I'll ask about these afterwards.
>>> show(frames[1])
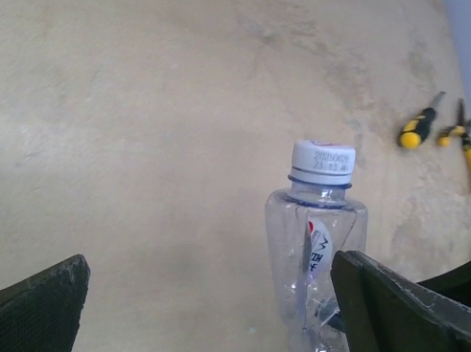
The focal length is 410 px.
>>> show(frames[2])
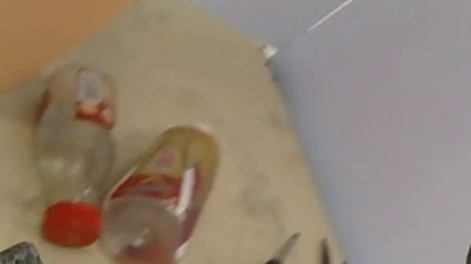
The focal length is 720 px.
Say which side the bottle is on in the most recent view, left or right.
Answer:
left
